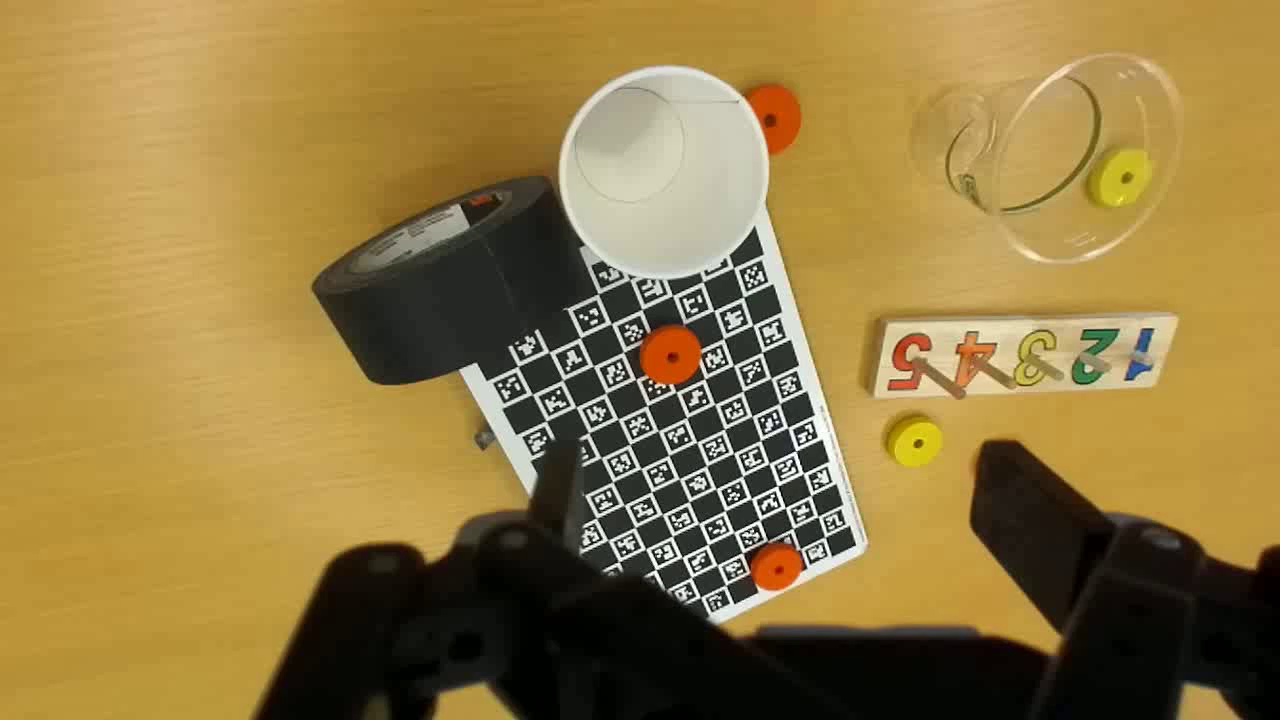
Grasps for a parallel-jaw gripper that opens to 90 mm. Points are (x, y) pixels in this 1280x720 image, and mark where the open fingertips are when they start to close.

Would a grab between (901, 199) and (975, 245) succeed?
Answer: No

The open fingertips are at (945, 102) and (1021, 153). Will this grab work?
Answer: Yes

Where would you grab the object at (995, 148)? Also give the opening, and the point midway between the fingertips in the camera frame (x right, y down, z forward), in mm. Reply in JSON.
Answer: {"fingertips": [[947, 202], [1061, 50]], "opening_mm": 90, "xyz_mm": [189, -124, 386]}

